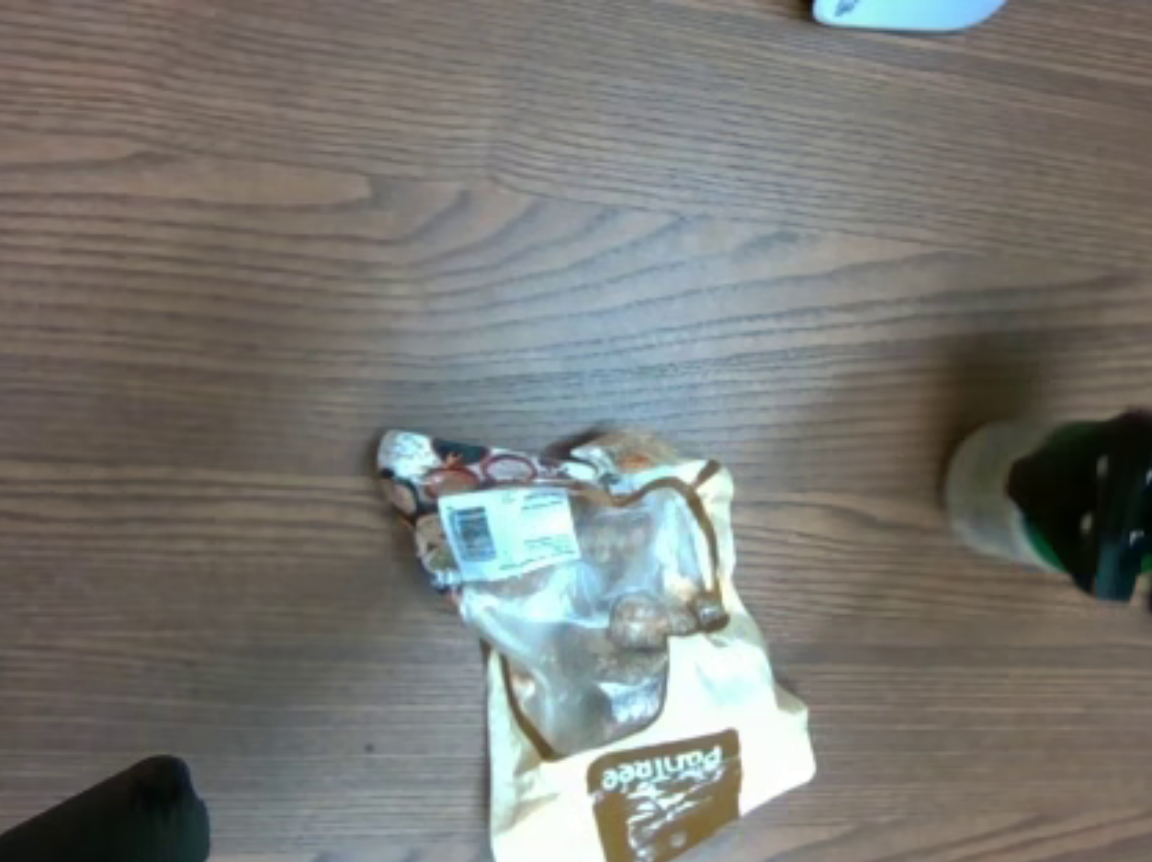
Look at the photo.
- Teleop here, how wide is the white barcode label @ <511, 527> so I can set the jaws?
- A gripper closing on the white barcode label @ <511, 527> needs an opening of about 48 mm.
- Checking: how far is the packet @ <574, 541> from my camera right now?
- The image puts the packet @ <574, 541> at a depth of 351 mm.
